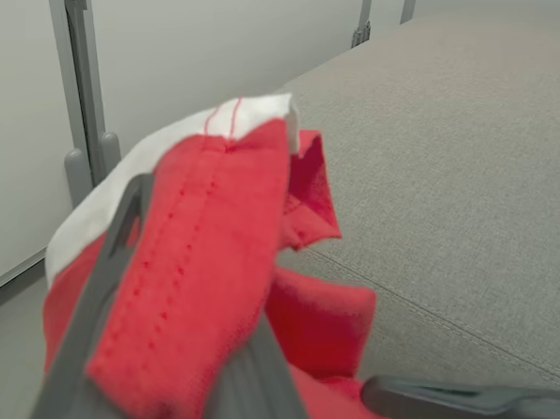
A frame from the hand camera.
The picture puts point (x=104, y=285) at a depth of 2.8in.
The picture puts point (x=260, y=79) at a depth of 46.7in.
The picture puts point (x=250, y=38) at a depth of 42.4in.
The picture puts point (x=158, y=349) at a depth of 2.4in.
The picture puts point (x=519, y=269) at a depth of 17.0in.
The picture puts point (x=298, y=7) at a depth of 47.6in.
